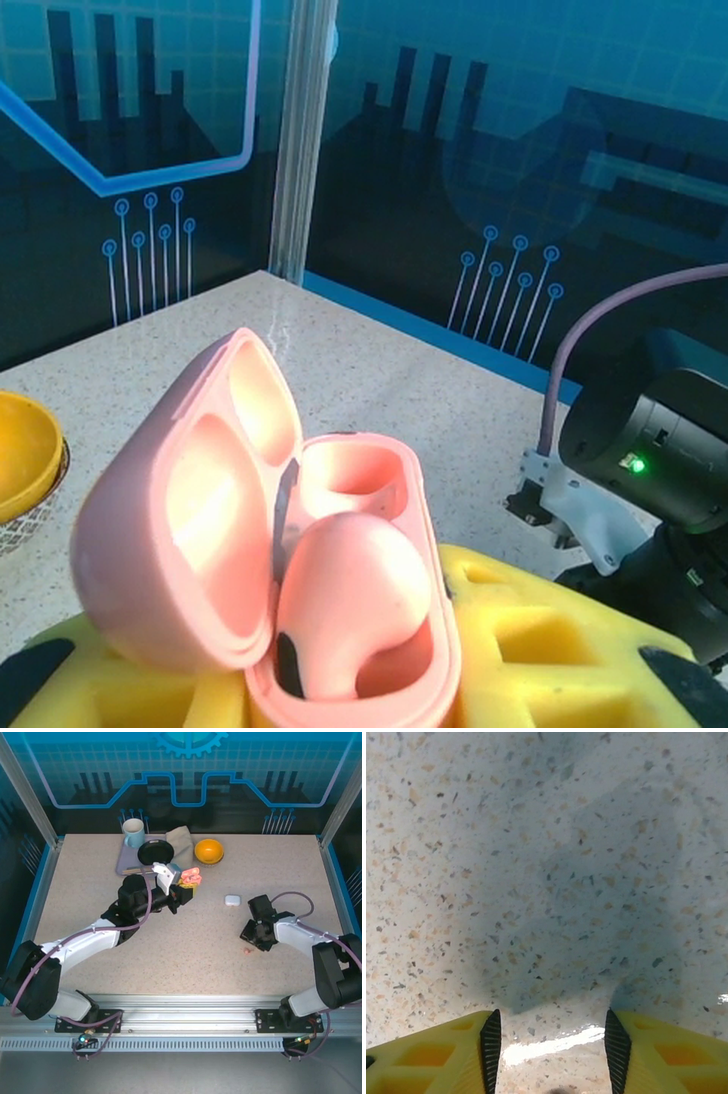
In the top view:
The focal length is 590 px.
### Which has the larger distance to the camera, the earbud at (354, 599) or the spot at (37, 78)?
the spot at (37, 78)

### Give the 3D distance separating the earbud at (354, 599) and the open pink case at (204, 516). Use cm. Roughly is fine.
2 cm

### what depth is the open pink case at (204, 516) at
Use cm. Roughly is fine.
Depth: 6 cm.

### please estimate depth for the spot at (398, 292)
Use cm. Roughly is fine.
Maybe 79 cm.

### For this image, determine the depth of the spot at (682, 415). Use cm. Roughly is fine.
It's about 23 cm away.

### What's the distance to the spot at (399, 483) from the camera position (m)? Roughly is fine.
The camera is 0.09 m from the spot at (399, 483).

